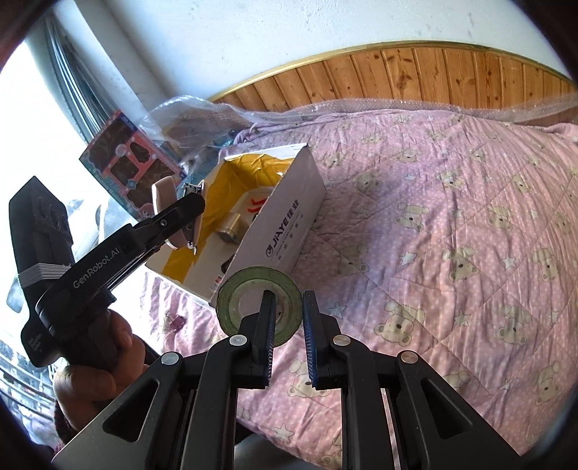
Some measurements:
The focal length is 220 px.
Tell me how far into the scene the spot at pixel <265, 115> sits, measured from the camera.
712 millimeters.
quick check: the spot at pixel <309, 71> or the spot at pixel <410, 252> closer to cam?
The spot at pixel <410, 252>.
Please estimate how far the spot at pixel <440, 256> lies from the spot at pixel <309, 71>.
647 millimeters.
What's the range from the camera to the spot at pixel <326, 172>?
497 millimeters.
